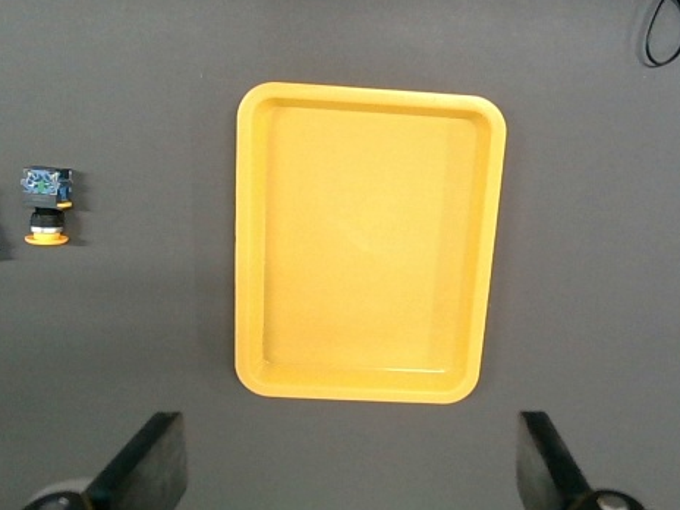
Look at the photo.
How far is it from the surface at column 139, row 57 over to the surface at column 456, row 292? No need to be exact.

Roughly 41 centimetres.

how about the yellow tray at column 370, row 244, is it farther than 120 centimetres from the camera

no

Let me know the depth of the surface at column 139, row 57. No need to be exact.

Roughly 57 centimetres from the viewpoint.

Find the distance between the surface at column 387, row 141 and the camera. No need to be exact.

Its depth is about 58 centimetres.

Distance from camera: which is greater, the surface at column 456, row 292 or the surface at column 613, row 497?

The surface at column 456, row 292, it's more distant.

